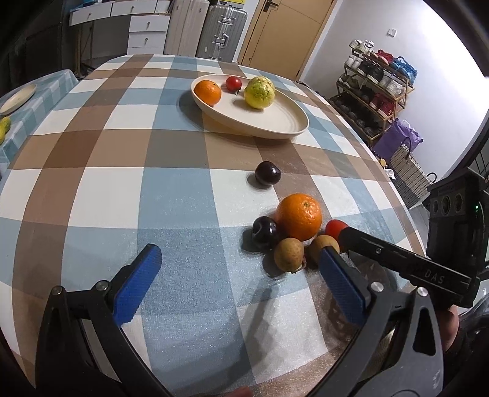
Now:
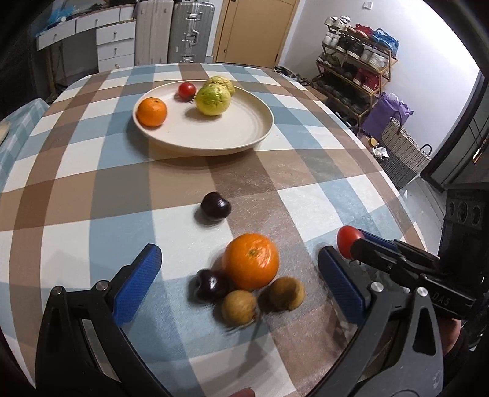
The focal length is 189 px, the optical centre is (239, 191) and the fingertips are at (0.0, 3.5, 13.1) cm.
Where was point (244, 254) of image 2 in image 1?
[299, 205]
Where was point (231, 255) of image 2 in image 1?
[287, 206]
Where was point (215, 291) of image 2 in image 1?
[274, 234]
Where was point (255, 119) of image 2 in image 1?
[291, 118]
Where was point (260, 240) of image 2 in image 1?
[310, 197]
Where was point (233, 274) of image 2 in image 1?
[288, 223]
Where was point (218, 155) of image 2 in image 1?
[264, 137]
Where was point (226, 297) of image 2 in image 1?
[280, 243]
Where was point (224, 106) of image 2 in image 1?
[268, 102]
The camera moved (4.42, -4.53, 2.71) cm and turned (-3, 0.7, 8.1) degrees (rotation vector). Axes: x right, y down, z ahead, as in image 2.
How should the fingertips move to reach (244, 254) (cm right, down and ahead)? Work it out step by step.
In image 1: (299, 205)
Lens distortion: small
Corrected for the turn = (299, 205) rotated by (3, -0.7, -8.1) degrees = (297, 187)
Disparity in y = 187 - 254 = -67 px
Pixels from centre = 187 - 191 = -4 px
Depth = (focal length · move down - pixels from centre · move ahead) / disparity = (189 · (-4.53) - (-4) · 2.71) / (-67) = (-856.17 - (-10.84)) / (-67) = -845.33 / (-67) = 12.6 cm
Right of the camera ≈ 0.3 cm
Down from the camera ≈ 4.4 cm
Offset = (right, down, depth) - fingertips = (0.3, 4.4, 12.6) - (0.0, 3.5, 13.1) = (0.3, 0.9, -0.5) cm
Is that point where the fingertips would close? yes
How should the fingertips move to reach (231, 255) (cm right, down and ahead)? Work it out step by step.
In image 1: (287, 206)
Lens distortion: small
Corrected for the turn = (287, 206) rotated by (3, -0.7, -8.1) degrees = (285, 189)
Disparity in y = 189 - 255 = -66 px
Pixels from centre = 189 - 191 = -2 px
Depth = (focal length · move down - pixels from centre · move ahead) / disparity = (189 · (-4.53) - (-2) · 2.71) / (-66) = (-856.17 - (-5.42)) / (-66) = -850.75 / (-66) = 12.9 cm
Right of the camera ≈ -0.6 cm
Down from the camera ≈ 4.6 cm
Offset = (right, down, depth) - fingertips = (-0.6, 4.6, 12.9) - (0.0, 3.5, 13.1) = (-0.6, 1.1, -0.2) cm
Is that point where the fingertips would close? maybe
